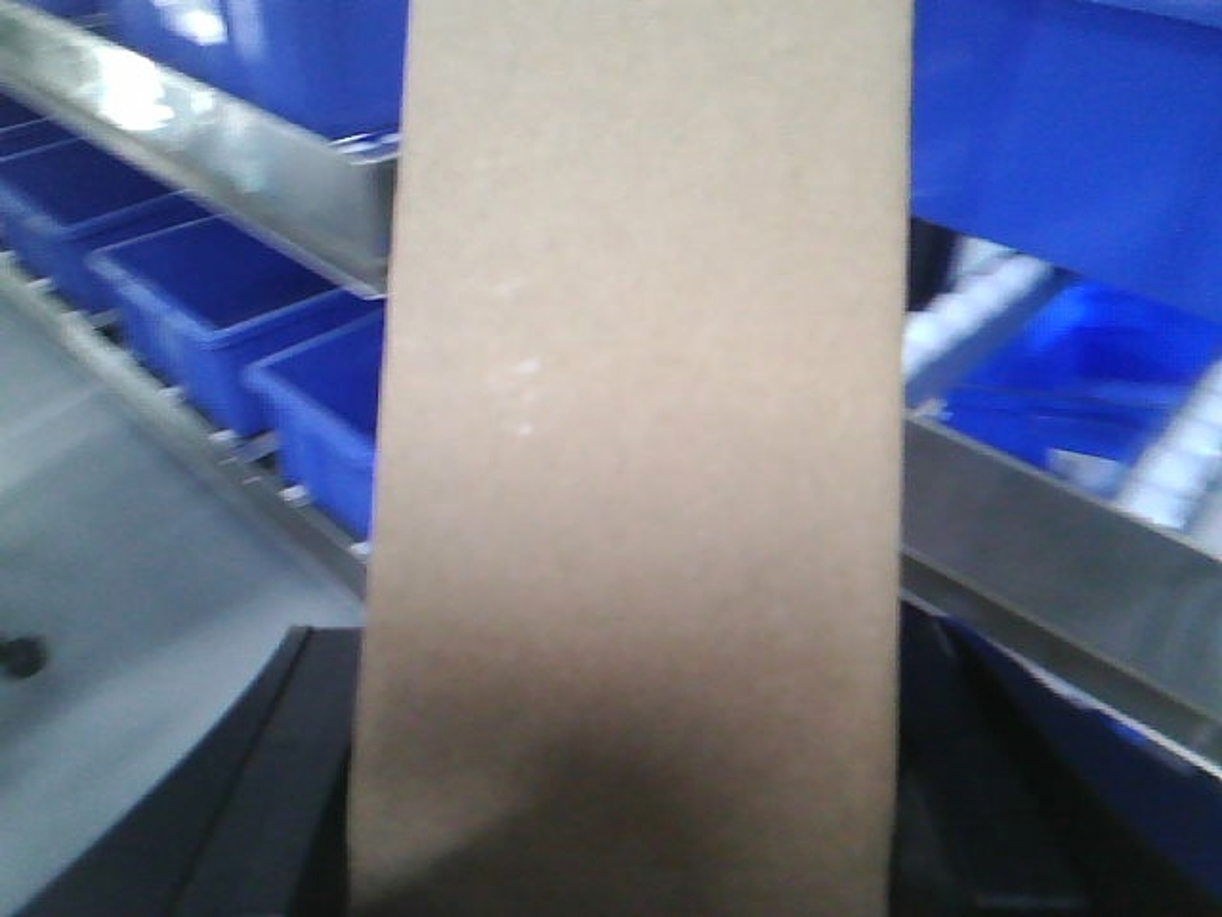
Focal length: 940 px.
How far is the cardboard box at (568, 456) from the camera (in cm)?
8.5
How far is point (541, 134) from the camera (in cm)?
8.8
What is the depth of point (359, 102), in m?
0.66
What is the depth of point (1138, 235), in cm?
52.7
